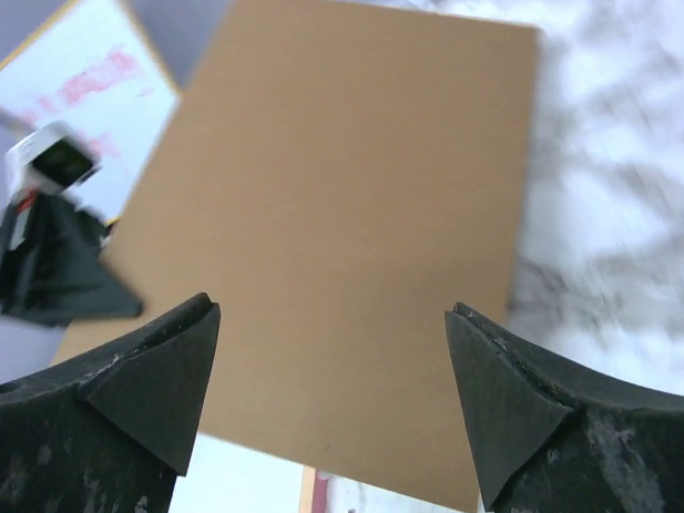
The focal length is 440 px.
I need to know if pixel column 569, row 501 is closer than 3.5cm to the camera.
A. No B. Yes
A
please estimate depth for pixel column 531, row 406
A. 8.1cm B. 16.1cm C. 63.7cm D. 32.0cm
A
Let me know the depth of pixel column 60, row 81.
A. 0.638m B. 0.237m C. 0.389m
A
